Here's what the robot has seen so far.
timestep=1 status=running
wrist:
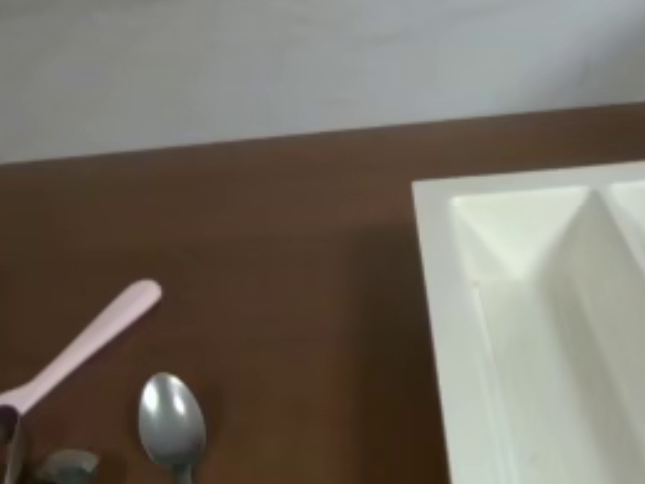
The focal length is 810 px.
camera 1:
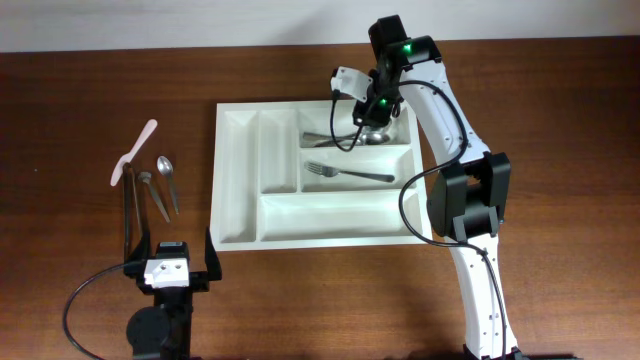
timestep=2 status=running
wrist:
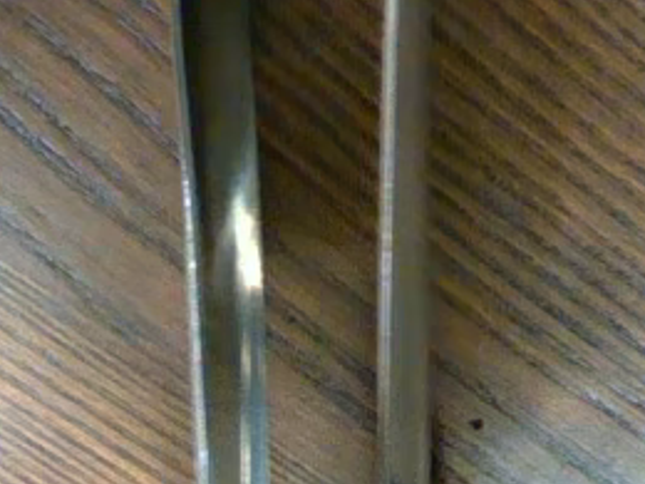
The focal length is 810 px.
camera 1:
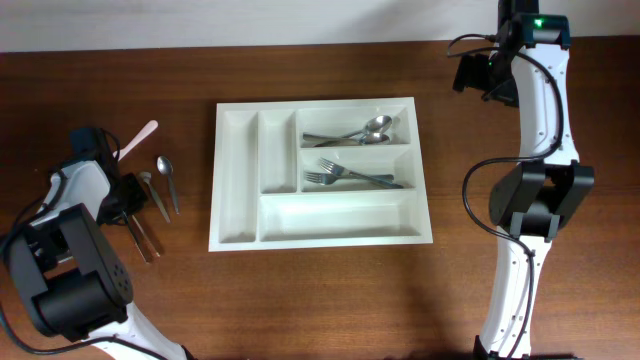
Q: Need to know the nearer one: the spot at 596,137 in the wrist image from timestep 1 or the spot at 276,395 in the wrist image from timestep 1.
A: Should be the spot at 276,395 in the wrist image from timestep 1.
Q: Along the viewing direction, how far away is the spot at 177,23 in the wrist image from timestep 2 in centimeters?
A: That's 9.1 cm.
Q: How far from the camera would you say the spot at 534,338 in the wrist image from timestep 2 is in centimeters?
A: Estimated at 9.4 cm.
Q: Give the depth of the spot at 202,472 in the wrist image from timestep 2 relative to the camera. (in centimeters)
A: The spot at 202,472 in the wrist image from timestep 2 sits about 10.4 cm away.
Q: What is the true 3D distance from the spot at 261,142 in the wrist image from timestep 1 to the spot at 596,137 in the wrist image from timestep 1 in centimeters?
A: 24.2 cm
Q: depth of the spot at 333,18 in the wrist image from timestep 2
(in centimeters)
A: 8.9 cm, roughly.
